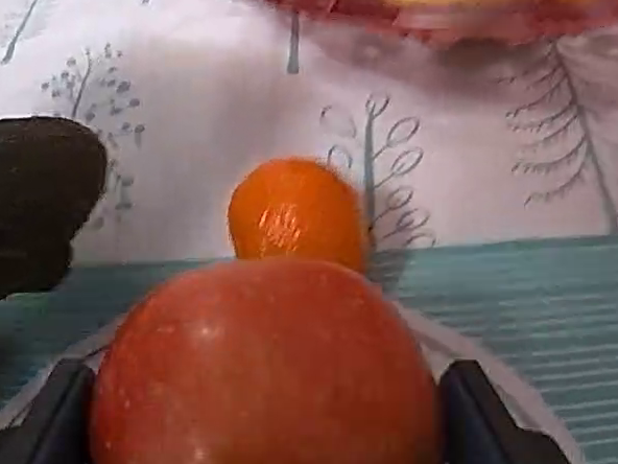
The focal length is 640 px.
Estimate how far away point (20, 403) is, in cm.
19.3
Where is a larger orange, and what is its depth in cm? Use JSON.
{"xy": [291, 205], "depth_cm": 16.7}
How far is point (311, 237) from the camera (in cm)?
16.4
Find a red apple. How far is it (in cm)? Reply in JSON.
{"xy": [267, 432], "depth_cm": 8.4}
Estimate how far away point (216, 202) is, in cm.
22.7
